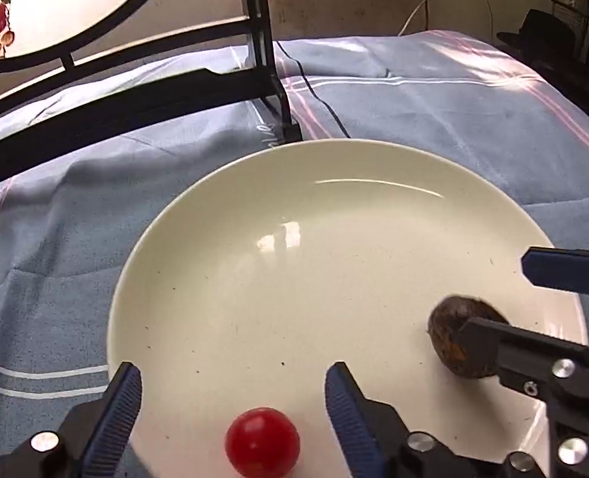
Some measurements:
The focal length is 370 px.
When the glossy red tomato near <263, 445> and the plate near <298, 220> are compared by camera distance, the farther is the plate.
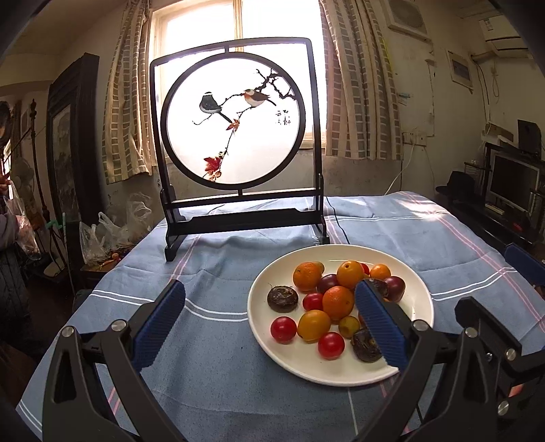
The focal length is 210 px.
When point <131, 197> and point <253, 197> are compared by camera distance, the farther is point <131, 197>.
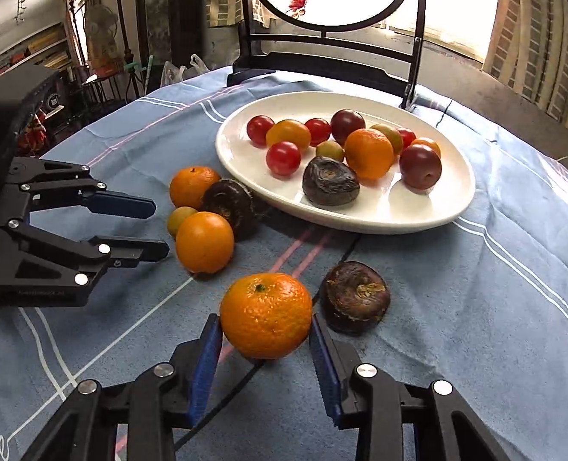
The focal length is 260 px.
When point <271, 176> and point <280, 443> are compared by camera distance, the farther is point <271, 176>.
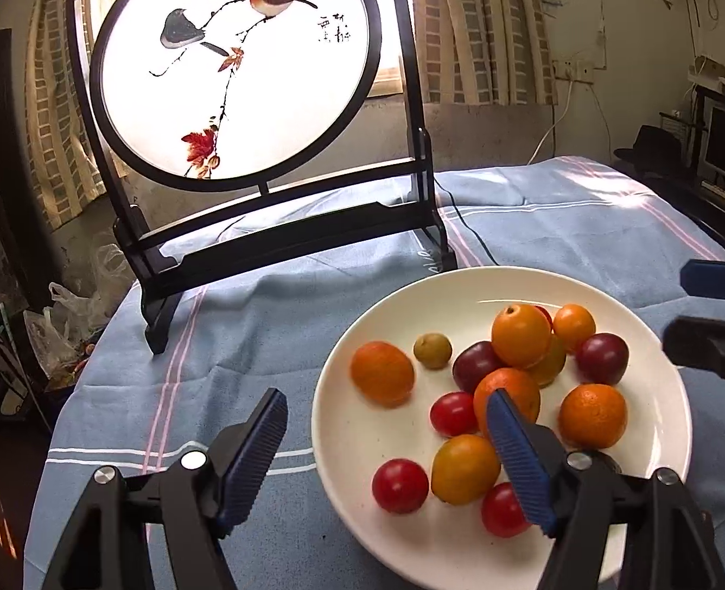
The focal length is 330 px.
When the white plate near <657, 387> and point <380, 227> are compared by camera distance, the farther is point <380, 227>.
